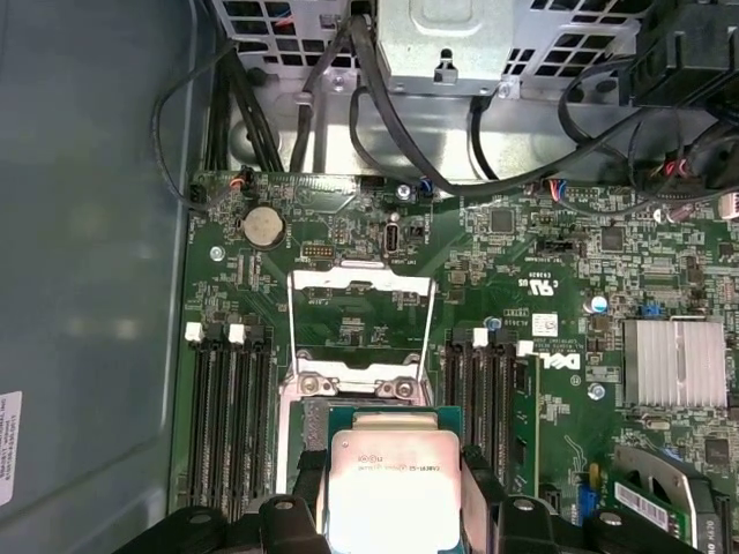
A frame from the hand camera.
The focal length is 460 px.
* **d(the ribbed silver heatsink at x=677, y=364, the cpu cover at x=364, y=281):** 15.8 cm
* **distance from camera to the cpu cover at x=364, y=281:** 23.4 cm
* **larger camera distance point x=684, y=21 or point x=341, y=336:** point x=341, y=336
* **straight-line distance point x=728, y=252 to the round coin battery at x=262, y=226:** 24.1 cm
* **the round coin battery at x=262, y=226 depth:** 23.1 cm
